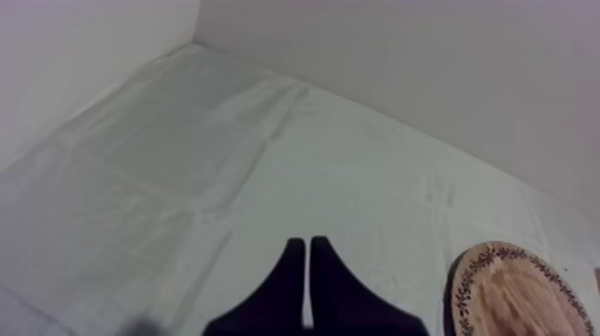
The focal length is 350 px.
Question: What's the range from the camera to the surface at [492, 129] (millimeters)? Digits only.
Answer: 592

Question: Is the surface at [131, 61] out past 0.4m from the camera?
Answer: yes

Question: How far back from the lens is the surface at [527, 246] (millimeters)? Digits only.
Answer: 452

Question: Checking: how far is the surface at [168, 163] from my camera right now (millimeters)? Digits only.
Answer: 396

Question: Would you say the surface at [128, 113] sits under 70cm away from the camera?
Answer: yes

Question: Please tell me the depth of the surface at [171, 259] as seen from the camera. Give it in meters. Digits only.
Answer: 0.30

